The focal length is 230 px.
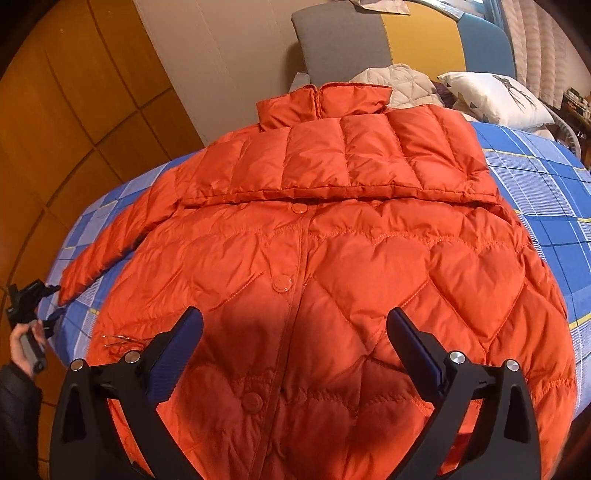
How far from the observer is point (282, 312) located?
172 mm

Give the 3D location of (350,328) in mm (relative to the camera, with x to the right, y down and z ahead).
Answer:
(38, 56, 150)

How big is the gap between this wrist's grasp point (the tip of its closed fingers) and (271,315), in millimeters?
50

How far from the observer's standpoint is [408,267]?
16.6 centimetres

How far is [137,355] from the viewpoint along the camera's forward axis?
64 millimetres

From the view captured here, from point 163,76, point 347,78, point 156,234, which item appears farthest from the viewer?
point 163,76

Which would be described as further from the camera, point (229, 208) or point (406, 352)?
point (229, 208)

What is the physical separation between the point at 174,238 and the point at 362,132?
27.0cm

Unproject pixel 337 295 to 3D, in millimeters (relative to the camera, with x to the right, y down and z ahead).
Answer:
(32, 36, 167)

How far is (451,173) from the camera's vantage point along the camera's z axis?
0.20m

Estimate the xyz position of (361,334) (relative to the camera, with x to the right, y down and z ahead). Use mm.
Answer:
(45, 60, 146)

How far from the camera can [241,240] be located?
0.22 meters

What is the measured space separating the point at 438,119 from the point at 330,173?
0.18 meters

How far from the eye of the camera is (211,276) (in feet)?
0.68

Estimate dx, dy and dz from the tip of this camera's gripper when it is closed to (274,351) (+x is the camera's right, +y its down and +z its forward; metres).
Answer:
(-0.017, 0.039, 0.026)

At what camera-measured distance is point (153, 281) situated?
0.23m

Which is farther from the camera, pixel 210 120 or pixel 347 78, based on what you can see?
pixel 210 120

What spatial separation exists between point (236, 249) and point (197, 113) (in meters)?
1.59

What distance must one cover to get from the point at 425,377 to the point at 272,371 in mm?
111

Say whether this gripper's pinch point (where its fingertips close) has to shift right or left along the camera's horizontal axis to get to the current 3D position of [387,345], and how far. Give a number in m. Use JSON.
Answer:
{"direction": "right", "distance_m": 0.061}

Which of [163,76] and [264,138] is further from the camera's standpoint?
[163,76]

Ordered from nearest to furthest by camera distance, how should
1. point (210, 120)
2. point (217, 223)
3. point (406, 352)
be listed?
point (406, 352) → point (217, 223) → point (210, 120)

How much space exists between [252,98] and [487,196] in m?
1.47

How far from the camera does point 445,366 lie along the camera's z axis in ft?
0.20

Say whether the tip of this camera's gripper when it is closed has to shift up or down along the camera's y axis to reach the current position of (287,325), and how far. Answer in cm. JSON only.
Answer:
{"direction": "down", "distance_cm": 2.3}

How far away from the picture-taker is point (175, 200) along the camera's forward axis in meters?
0.32

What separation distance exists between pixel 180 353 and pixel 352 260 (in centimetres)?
14.2
